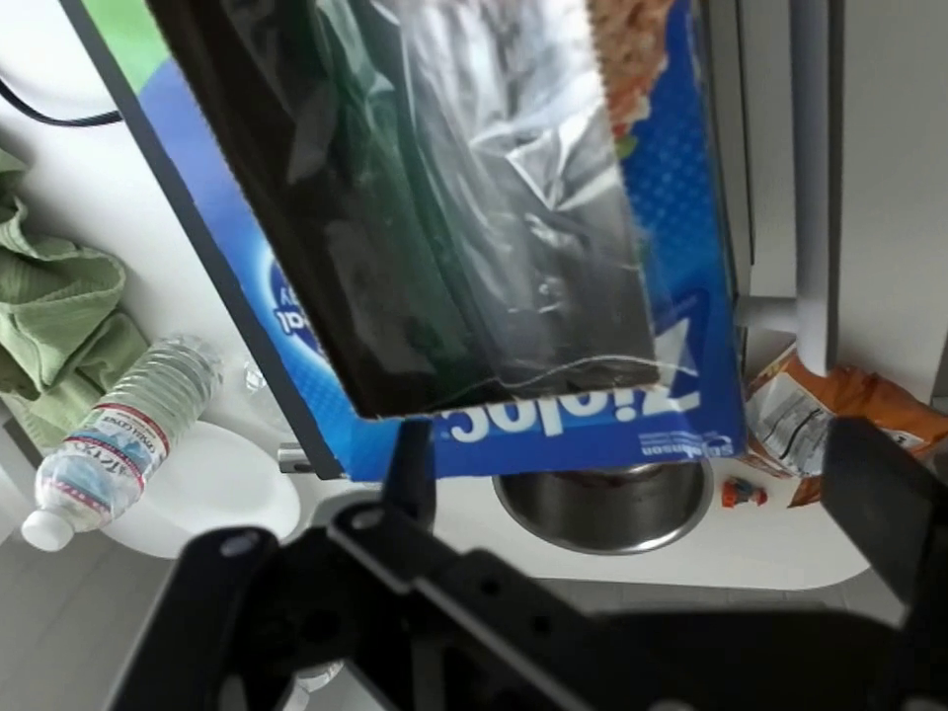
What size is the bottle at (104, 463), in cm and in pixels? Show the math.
True size ~ 19.4 cm
Endpoints: (31, 543), (211, 348)
Apparent size = sqrt((211 - 31)**2 + (543 - 348)**2) = 265 px
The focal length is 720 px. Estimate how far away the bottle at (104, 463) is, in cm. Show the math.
Distance from the camera = focal length * true size / apparent size = 720 * 19.4 / 265 = 52.7 cm
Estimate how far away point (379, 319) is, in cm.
20.4
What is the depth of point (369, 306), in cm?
20.3
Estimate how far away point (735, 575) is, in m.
0.671
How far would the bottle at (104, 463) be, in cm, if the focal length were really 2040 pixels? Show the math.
Distance from the camera = focal length * true size / apparent size = 2040 * 19.4 / 265 = 149.3 cm
